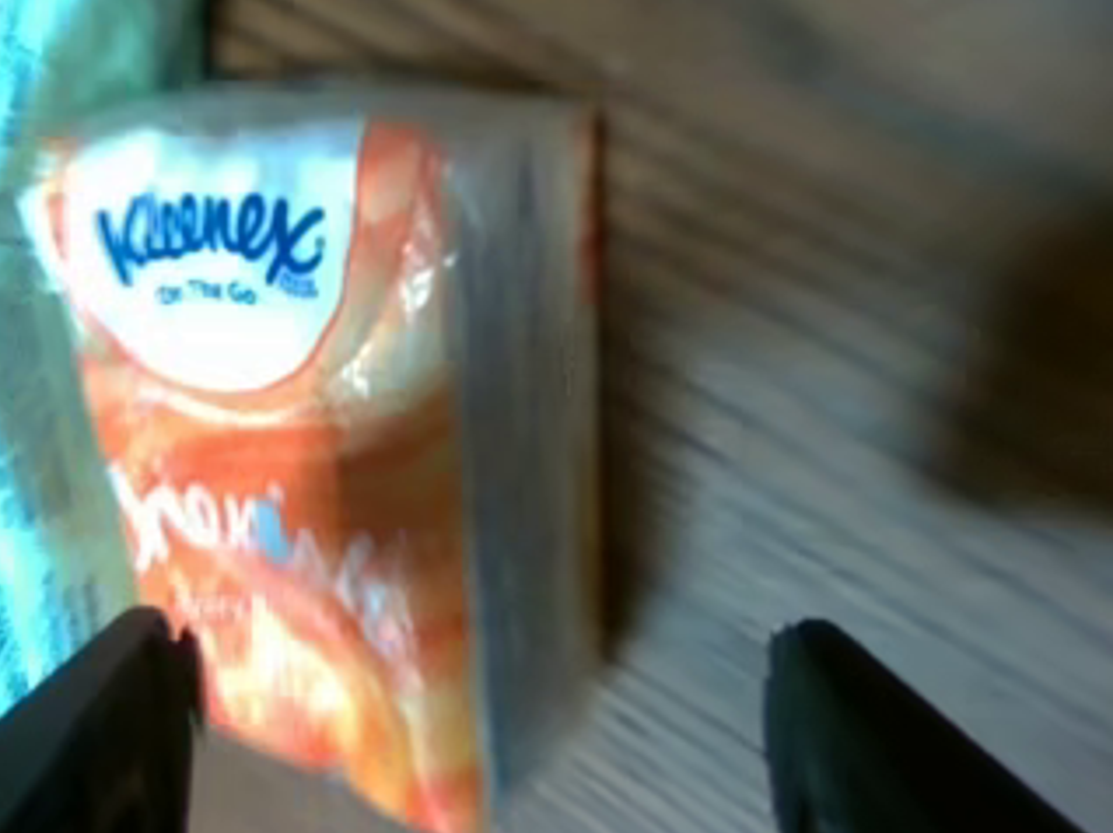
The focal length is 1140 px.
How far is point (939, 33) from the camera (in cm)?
9.4
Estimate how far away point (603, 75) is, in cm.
11.1
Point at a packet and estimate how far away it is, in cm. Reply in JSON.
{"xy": [313, 246], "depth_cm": 9.7}
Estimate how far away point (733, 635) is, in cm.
12.4
